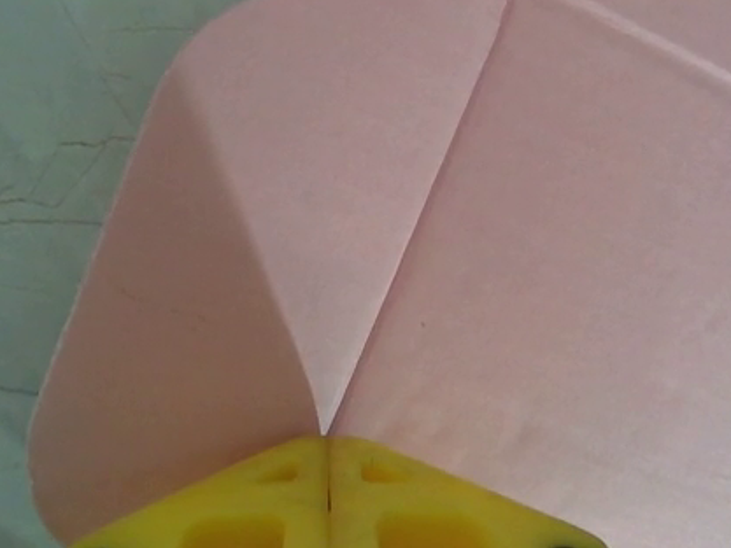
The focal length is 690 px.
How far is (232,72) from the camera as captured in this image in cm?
8.2

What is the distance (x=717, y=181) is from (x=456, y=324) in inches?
1.75

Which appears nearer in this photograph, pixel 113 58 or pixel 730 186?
pixel 113 58

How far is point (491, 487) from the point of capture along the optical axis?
0.347 ft

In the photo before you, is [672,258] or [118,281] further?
[672,258]

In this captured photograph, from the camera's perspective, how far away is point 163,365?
0.087 m

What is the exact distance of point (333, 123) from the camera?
8.6 centimetres

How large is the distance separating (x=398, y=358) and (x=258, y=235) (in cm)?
2.6

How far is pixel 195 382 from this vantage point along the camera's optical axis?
0.089 meters

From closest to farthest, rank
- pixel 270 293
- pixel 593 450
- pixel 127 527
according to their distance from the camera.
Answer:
pixel 127 527, pixel 270 293, pixel 593 450

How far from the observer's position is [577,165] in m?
0.096

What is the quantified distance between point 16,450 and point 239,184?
4.4 cm

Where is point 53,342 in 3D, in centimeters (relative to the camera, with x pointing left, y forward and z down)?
(3.9, 8.5, 0.9)

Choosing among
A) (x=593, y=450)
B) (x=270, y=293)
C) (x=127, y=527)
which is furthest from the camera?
(x=593, y=450)

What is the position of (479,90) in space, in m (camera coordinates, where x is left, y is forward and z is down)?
(-0.015, 0.090, -0.024)

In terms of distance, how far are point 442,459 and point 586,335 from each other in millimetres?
28

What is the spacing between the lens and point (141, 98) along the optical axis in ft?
0.265

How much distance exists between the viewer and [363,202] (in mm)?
89

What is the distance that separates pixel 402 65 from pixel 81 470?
2.61 inches

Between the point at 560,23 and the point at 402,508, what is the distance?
2.51 inches

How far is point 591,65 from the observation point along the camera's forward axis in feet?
0.305

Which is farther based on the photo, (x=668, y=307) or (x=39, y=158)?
(x=668, y=307)

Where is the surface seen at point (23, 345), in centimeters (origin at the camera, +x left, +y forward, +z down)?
(4.3, 8.4, 0.9)
